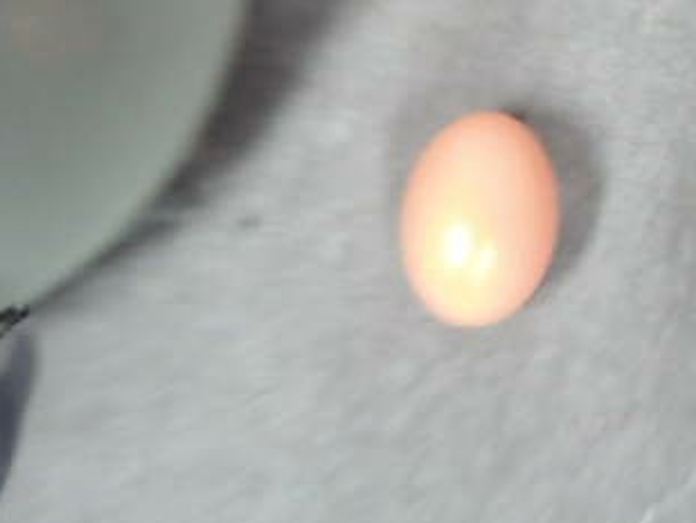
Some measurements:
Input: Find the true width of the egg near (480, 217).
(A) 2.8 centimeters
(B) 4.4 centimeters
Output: B
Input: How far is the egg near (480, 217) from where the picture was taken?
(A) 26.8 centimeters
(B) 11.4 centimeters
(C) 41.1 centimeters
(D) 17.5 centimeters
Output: A
